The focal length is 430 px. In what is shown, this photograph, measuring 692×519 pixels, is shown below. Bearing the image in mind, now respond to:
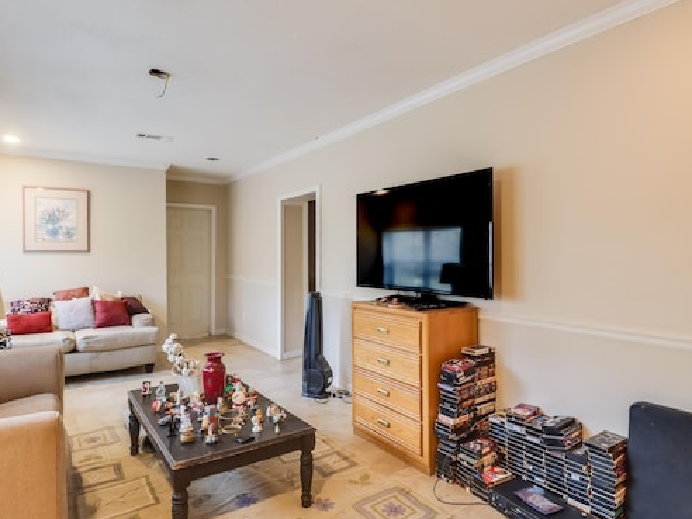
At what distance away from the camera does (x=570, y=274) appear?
2.36 meters

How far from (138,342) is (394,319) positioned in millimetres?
3133

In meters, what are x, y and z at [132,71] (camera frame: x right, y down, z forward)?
(-1.37, -1.21, 2.82)

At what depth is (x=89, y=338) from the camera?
429 centimetres

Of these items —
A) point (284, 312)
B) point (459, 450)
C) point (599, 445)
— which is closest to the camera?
point (599, 445)

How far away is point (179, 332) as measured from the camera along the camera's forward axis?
21.4ft

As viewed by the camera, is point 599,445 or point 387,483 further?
point 387,483

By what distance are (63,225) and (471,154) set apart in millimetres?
4747

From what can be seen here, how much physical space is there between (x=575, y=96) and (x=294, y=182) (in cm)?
314

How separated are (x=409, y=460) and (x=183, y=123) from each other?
334cm

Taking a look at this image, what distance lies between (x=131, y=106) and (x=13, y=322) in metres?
2.59

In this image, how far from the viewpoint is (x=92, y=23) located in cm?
226

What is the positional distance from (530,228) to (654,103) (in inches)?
32.3

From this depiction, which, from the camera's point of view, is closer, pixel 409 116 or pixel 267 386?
pixel 409 116

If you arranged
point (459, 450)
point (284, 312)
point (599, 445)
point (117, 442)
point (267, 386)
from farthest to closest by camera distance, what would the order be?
point (284, 312), point (267, 386), point (117, 442), point (459, 450), point (599, 445)

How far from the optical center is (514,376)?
261cm

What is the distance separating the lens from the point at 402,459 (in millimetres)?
2748

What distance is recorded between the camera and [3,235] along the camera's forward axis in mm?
4813

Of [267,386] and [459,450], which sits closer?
[459,450]

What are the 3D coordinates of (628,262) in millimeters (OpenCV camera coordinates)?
(1397, 17, 2140)

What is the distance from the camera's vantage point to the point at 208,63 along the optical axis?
2.73 m

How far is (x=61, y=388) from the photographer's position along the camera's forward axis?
8.95ft

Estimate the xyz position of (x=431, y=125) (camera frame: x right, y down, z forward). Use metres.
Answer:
(0.62, -0.97, 3.18)
